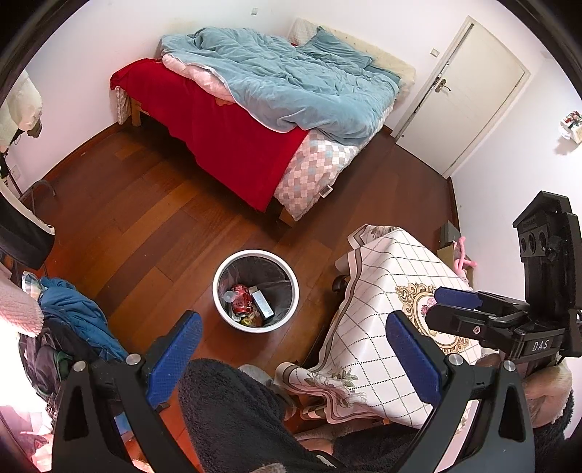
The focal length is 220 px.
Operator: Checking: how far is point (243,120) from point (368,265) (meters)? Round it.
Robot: 0.70 m.
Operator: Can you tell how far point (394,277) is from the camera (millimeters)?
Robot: 575 mm.
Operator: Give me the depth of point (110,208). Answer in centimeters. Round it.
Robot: 83 cm.
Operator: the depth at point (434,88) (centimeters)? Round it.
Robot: 152 cm.
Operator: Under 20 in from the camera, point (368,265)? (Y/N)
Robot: N.
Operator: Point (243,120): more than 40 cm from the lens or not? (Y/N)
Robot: Y.
